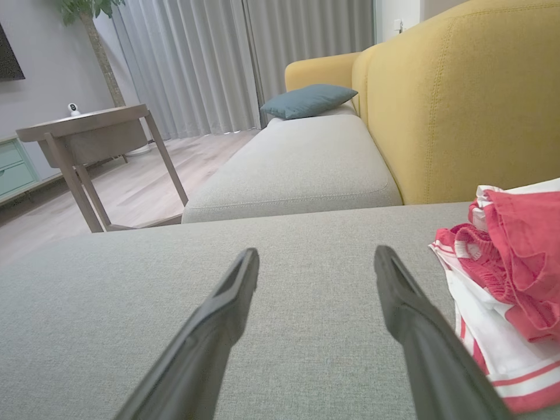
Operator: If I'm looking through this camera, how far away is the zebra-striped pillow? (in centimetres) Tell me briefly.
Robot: I can't tell, because I don't see any zebra-striped pillow.
